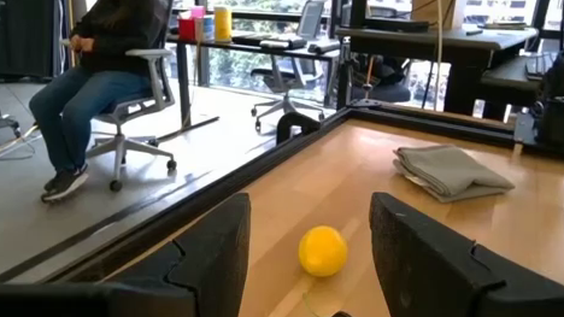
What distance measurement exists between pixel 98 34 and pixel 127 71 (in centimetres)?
25.9

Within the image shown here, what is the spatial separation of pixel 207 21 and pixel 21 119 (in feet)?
6.236

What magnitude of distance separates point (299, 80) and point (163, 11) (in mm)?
1140

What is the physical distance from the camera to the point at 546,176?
58.4 centimetres

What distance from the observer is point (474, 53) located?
941 millimetres

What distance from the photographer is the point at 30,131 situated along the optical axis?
2.860 metres

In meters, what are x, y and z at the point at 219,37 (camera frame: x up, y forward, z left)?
(0.709, 2.261, 0.366)

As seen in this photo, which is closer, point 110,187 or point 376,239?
point 376,239

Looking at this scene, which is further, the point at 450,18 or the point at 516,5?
the point at 516,5

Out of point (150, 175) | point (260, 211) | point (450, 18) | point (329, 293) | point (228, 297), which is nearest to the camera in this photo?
point (228, 297)

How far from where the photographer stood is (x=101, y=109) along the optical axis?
1906 mm

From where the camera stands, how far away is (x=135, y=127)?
2.909m

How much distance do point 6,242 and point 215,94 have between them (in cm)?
227.8

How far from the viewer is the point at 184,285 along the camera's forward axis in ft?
0.198

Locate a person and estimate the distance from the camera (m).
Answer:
[111,56], 1.957 m

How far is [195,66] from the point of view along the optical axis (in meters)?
3.662

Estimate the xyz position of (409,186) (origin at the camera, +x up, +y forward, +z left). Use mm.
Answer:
(-38, 538, -174)

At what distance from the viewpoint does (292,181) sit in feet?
1.782
